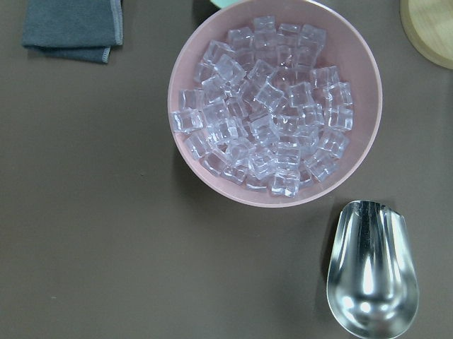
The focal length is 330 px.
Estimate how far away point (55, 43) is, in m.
0.412
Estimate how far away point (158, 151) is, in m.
0.416
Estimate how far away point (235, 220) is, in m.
0.407
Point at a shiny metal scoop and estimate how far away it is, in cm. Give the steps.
Position in the image: (371, 279)
Edges: (328, 269), (414, 269)
Apparent size = 414 − 328 = 86 px
Real size ≈ 9.3 cm
Distance = focal length × real size / apparent size = 330 × 9.3 / 86 = 35.7 cm
